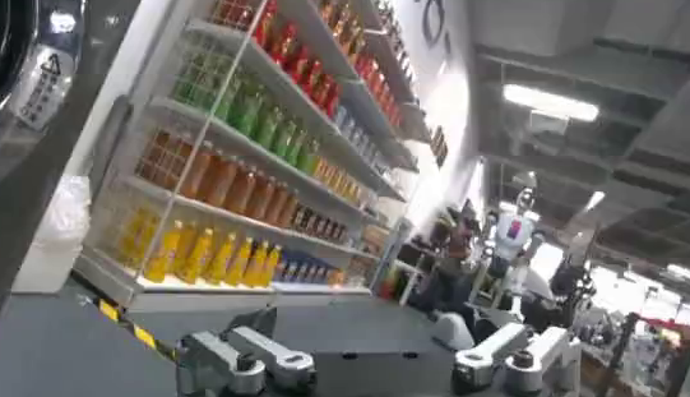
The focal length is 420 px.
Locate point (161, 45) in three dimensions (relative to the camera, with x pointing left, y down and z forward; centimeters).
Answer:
(67.5, -56.1, 158.1)

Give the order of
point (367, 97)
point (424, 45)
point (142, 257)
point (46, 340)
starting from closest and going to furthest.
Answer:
point (46, 340)
point (142, 257)
point (367, 97)
point (424, 45)

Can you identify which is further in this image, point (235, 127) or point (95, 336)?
point (235, 127)

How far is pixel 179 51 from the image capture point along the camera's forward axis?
1.611m

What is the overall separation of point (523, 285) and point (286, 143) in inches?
114.05

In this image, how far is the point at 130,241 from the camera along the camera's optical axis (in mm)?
1538

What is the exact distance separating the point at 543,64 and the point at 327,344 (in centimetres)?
473.4

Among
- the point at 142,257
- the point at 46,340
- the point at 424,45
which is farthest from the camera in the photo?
the point at 424,45

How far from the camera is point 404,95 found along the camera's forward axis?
3247 mm

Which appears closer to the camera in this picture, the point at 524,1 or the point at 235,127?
the point at 235,127

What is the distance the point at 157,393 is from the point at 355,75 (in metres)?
1.840

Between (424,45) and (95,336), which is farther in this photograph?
(424,45)

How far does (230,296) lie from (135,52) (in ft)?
3.623

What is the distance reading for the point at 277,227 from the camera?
92.51 inches

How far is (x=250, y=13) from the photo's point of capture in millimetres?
1595

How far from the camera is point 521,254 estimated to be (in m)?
3.680

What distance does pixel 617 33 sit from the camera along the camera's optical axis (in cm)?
429.8

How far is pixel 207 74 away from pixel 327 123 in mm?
793

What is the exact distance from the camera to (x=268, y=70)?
69.59 inches

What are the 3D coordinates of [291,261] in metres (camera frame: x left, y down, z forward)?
(0.347, 0.408, 2.745)

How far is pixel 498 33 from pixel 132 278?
16.479 feet

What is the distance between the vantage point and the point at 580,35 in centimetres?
451.5

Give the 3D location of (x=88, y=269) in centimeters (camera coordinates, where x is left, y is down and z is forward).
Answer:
(89.4, 25.0, 147.2)
